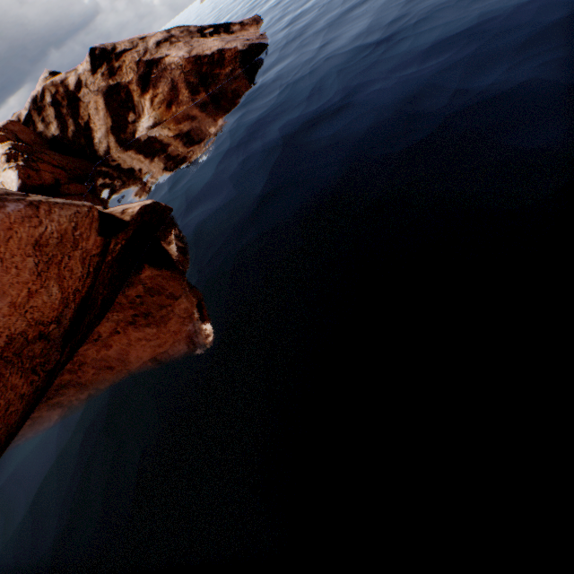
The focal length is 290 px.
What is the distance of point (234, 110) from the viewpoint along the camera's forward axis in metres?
26.8

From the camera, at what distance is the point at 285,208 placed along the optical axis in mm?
14133

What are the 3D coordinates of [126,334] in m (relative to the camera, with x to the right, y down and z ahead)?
(-7.95, 2.34, 14.26)

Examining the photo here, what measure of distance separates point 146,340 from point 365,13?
106 feet

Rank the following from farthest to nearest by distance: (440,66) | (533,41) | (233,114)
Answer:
1. (233,114)
2. (440,66)
3. (533,41)

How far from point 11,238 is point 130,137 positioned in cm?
3665

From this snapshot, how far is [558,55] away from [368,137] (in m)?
7.62

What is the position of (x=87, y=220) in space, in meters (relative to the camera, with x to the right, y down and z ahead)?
(-9.62, -3.22, 13.84)

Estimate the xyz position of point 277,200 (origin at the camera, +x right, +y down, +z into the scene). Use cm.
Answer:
(-49, -450, 1491)

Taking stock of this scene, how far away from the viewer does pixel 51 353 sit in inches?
567

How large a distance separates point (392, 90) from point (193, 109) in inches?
1081

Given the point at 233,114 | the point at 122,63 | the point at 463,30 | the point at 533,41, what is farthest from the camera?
the point at 122,63

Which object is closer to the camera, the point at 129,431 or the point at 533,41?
the point at 129,431

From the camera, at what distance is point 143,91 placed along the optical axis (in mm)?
37125

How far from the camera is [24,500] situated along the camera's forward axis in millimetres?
11102

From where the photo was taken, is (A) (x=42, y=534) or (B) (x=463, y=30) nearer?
(A) (x=42, y=534)

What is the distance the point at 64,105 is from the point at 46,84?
115 inches

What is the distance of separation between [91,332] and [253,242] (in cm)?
1044

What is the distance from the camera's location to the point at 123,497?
9219 millimetres

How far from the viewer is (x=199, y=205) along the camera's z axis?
18.8 m

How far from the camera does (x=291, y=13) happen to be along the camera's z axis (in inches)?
1586

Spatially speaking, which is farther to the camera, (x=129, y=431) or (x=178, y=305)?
(x=178, y=305)

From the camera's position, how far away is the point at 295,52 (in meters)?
28.6
